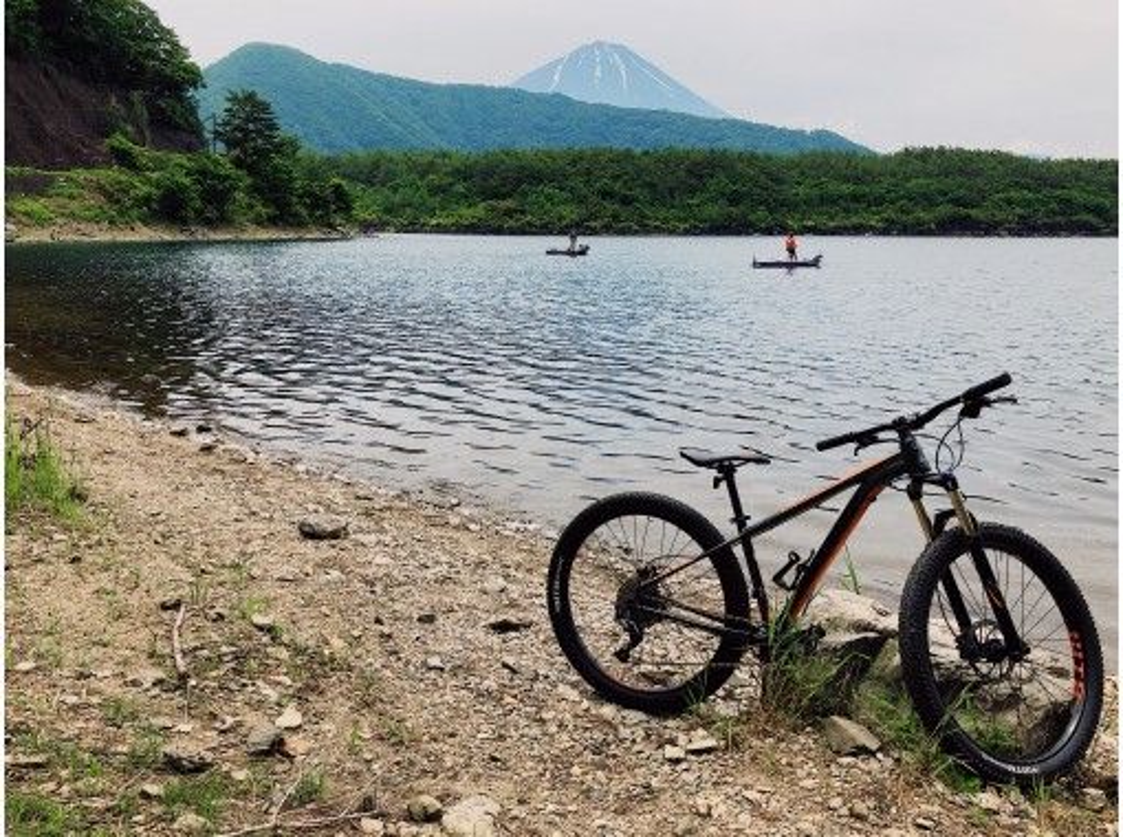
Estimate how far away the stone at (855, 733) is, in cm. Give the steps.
Endpoints: (821, 724), (880, 747)
True span ≈ 37.8 cm
Span in pixels = √((880 − 821)² + (747 − 724)²) = 63 px
Focal length ≈ 960 px
Distance from the camera = focal length × true span ÷ span in pixels = 960 × 37.8 ÷ 63 = 576.0 cm
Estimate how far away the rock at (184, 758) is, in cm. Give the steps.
Endpoints: (161, 757), (213, 763)
True span ≈ 28.1 cm
Span in pixels = √((213 − 161)² + (763 − 757)²) = 52 px
Distance from the camera = focal length × true span ÷ span in pixels = 960 × 28.1 ÷ 52 = 518.8 cm
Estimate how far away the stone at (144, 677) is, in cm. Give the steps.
Endpoints: (126, 683), (165, 674)
True span ≈ 25.4 cm
Span in pixels = √((165 − 126)² + (683 − 674)²) = 40 px
Distance from the camera = focal length × true span ÷ span in pixels = 960 × 25.4 ÷ 40 = 609.6 cm
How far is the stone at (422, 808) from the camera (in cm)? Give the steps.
Endpoints: (405, 808), (443, 808)
True span ≈ 19.6 cm
Span in pixels = 443 − 405 = 38 px
Distance from the camera = focal length × true span ÷ span in pixels = 960 × 19.6 ÷ 38 = 495.2 cm
